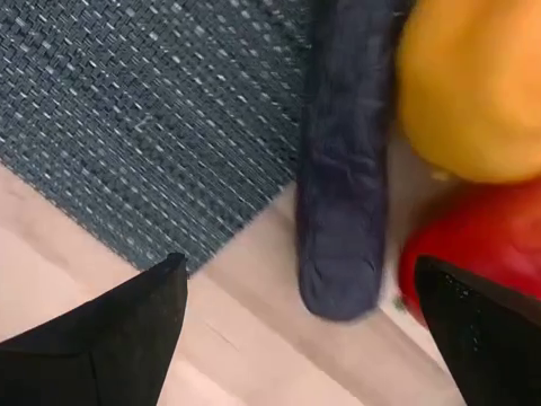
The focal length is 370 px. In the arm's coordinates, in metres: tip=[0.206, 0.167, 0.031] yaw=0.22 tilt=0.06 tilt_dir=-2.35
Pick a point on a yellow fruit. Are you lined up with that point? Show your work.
Yellow fruit: at (516, 67)
Spot straight below the gripper: (304, 240)
Gap right in the image ≈ 0.046 m
Gap up in the image ≈ 0.056 m
Image right, in the arm's axes = (cos(yaw), sin(yaw)) = (cos(0.22), sin(0.22)) = (0.976, 0.218)
Image up, in the arm's axes = (-sin(yaw), cos(yaw)) = (-0.218, 0.976)
Move = gap right × image right + gap up × image up = 0.046 × (0.976, 0.218) + 0.056 × (-0.218, 0.976) = (0.033, 0.065) m
New position = tip + move = (0.206, 0.167) + (0.033, 0.065) = (0.239, 0.232) m
Length of the move = √(0.033² + 0.065²) = 0.073 m
Lined up (within 0.02 m)? 0.073 ≥ 0.02, so no
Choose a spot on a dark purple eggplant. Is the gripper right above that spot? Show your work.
Dark purple eggplant: at (348, 108)
Spot straight below the gripper: (304, 240)
Gap right in the image ≈ 0.012 m
Gap up in the image ≈ 0.043 m
Image right, in the arm's axes = (cos(yaw), sin(yaw)) = (cos(0.22), sin(0.22)) = (0.976, 0.218)
Image up, in the arm's axes = (-sin(yaw), cos(yaw)) = (-0.218, 0.976)
Move = gap right × image right + gap up × image up = 0.012 × (0.976, 0.218) + 0.043 × (-0.218, 0.976) = (0.002, 0.045) m
New position = tip + move = (0.206, 0.167) + (0.002, 0.045) = (0.208, 0.212) m
Length of the move = √(0.002² + 0.045²) = 0.045 m
Lined up (within 0.02 m)? 0.045 ≥ 0.02, so no
